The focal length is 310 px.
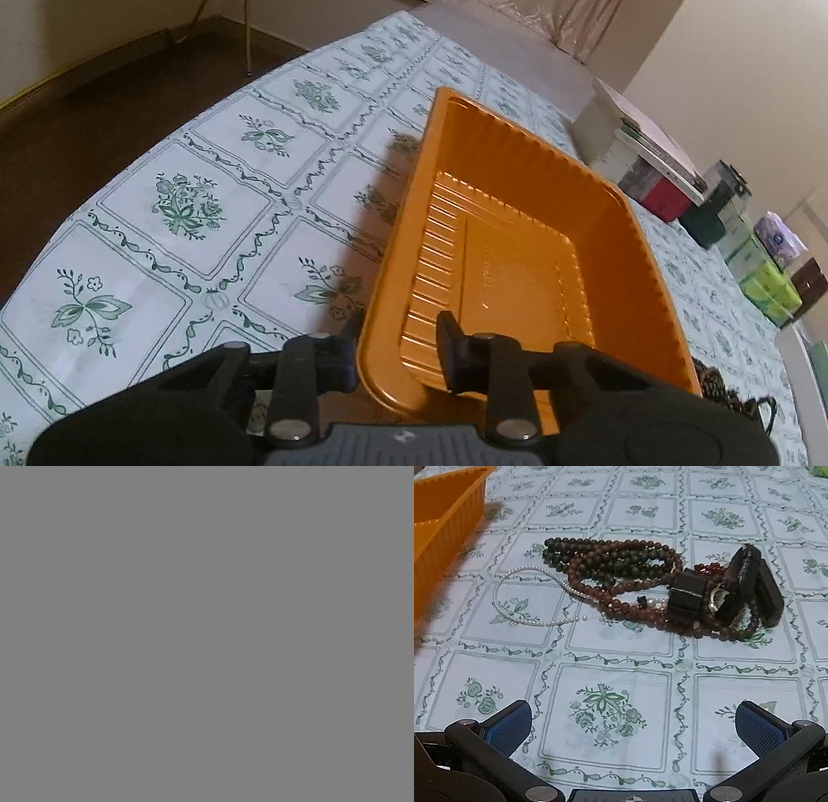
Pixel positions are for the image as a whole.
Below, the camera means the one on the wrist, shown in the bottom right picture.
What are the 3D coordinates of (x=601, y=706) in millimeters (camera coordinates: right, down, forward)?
(-13, 48, 203)

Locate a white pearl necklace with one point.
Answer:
(525, 598)

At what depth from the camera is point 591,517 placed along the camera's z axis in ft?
1.137

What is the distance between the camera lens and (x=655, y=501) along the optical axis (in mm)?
363

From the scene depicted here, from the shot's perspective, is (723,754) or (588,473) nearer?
(723,754)

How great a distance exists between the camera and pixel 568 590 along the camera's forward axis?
10.82 inches

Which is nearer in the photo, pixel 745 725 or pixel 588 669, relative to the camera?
pixel 745 725

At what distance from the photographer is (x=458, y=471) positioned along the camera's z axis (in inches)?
13.05

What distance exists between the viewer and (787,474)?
1.322 feet

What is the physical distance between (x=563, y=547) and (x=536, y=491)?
0.171 meters

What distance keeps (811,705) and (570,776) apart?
16.8 cm

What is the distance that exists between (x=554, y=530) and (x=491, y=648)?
16.0 centimetres

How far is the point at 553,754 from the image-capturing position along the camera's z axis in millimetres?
185

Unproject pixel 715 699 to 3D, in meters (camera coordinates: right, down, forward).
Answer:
(0.063, 0.044, 0.200)

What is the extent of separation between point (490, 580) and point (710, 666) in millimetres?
218

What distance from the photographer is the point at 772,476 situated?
0.400m

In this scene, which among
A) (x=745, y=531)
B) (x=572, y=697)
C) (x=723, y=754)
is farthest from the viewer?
(x=745, y=531)

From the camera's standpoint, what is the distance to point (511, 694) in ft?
0.694
